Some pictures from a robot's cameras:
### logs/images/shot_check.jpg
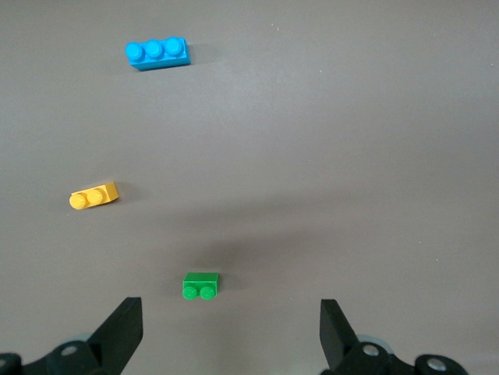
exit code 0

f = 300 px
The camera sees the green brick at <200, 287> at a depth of 55 cm.
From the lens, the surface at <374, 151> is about 56 cm away.
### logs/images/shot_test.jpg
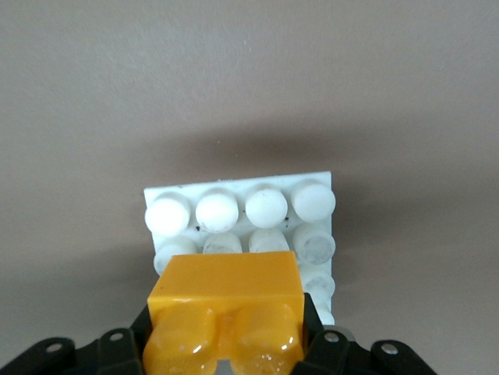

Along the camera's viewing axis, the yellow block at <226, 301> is 12 cm out.
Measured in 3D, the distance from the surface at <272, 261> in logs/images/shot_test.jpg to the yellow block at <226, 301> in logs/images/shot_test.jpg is 3 cm.
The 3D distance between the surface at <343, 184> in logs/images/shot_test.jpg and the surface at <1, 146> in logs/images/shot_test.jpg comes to 23 cm.
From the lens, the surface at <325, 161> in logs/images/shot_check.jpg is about 56 cm away.
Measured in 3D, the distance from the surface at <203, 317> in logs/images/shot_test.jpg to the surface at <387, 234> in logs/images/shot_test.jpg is 17 cm.
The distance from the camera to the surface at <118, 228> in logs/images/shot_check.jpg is 58 cm.
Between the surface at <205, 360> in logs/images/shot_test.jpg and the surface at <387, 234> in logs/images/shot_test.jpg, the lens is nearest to the surface at <205, 360> in logs/images/shot_test.jpg.
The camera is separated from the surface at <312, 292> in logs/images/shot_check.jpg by 61 cm.
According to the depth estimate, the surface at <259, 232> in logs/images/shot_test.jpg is 21 cm from the camera.
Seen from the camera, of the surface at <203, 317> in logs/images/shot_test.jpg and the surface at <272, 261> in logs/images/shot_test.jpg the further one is the surface at <272, 261> in logs/images/shot_test.jpg.
